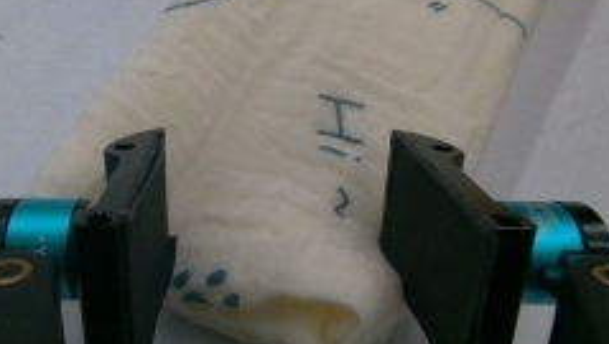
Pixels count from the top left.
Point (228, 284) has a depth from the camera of 92mm.
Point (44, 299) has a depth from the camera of 61mm.
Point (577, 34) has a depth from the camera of 151mm.
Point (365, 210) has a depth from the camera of 102mm.
